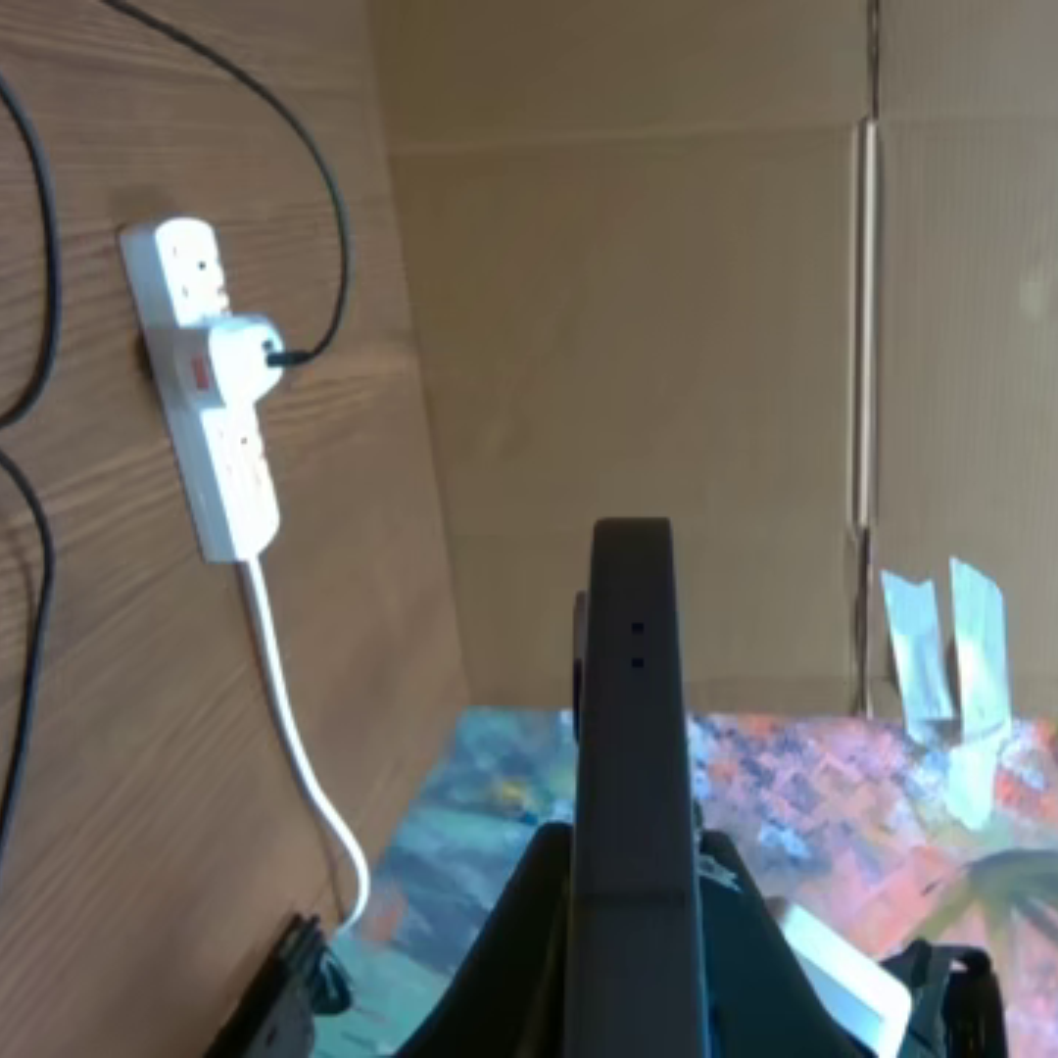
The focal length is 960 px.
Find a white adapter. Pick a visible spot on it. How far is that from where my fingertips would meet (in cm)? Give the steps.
Where the fingertips would meet: at (636, 868), depth: about 9.5 cm
White adapter: at (210, 348), depth: about 53.4 cm
Ahead = object depth - fingertip depth = 53.4 - 9.5 = 43.9 cm
Right of the fingertips: about -24.4 cm
Down from the fingertips: about -13.6 cm
Straight-line distance = sqrt(ahead^2 + right^2 + down^2) = sqrt(43.9^2 + (-24.4)^2 + (-13.6)^2) = 52.0 cm
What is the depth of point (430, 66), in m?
0.87
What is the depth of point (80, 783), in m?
0.49
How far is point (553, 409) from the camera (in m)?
0.96
